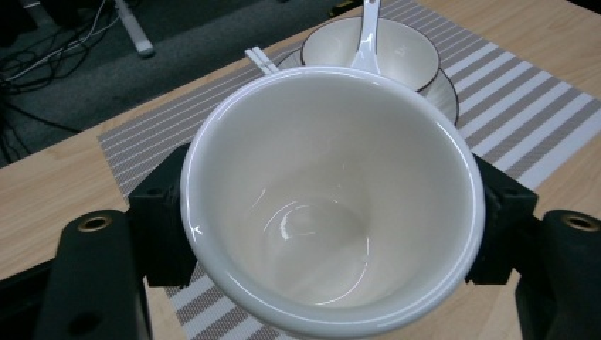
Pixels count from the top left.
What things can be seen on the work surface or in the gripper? White cup, bowl, spoon, plate, striped placemat
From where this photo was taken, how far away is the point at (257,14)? 163.9 cm.
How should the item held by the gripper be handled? Hold it steadily without squeezing too hard, and set it down gently so it doesn't chip.
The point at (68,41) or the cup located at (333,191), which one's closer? The cup located at (333,191).
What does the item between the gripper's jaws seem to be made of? It seems to be made of glazed ceramic.
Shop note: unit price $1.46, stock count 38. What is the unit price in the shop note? $1.46
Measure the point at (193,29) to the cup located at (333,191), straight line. 174.7 cm.
